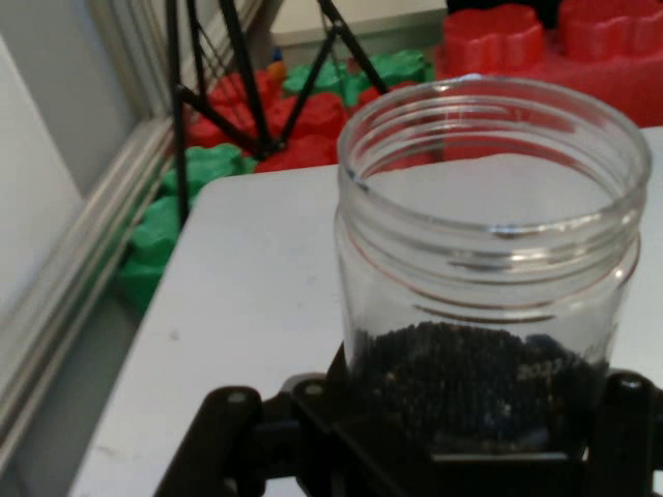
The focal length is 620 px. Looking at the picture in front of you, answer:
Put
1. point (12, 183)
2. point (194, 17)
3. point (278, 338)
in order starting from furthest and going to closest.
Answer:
point (194, 17) > point (12, 183) > point (278, 338)

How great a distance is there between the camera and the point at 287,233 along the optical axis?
71.4 cm

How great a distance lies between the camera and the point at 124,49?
1.03 m

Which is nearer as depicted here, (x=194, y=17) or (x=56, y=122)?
(x=56, y=122)

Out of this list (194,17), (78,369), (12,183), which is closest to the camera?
(12,183)

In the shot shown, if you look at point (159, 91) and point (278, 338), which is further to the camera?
point (159, 91)

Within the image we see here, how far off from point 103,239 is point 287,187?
0.25 meters

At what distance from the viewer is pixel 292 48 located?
1294 mm

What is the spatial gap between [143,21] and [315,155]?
0.37m

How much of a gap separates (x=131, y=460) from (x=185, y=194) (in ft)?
1.36

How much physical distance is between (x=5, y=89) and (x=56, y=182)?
0.14 meters

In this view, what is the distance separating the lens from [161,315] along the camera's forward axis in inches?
25.12

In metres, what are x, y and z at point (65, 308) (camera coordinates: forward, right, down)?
(0.719, -0.302, 0.068)

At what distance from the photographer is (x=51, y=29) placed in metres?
0.87

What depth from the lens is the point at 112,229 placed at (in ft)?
2.80

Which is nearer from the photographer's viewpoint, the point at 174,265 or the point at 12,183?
the point at 174,265

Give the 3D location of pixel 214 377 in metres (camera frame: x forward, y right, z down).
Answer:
(0.556, -0.103, 0.114)

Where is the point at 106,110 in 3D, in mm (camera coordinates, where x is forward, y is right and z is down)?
(1003, -358, -220)

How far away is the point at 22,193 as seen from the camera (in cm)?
78.5

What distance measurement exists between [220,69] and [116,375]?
67.1 cm

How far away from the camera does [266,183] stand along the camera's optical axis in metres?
0.82

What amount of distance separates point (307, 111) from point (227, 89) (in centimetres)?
23.6

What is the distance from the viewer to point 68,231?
0.83 meters
